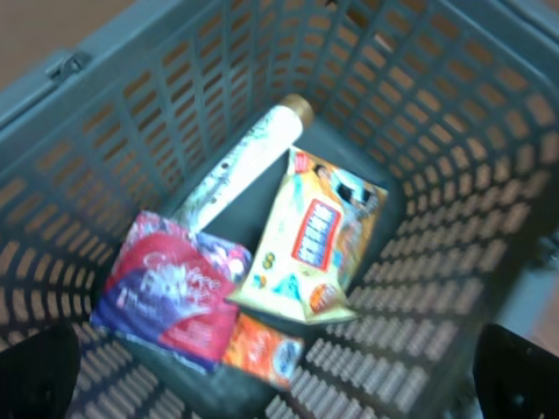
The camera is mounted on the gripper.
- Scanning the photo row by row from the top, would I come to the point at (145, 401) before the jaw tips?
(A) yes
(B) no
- B
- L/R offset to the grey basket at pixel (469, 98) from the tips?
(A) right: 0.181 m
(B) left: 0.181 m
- A
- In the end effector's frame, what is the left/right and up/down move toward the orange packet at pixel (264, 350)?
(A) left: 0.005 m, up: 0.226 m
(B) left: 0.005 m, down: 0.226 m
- B
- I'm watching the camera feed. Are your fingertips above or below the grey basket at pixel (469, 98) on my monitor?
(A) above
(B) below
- B
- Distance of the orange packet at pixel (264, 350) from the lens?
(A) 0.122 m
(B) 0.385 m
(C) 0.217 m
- B
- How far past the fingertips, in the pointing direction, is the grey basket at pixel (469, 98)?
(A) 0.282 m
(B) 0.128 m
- A
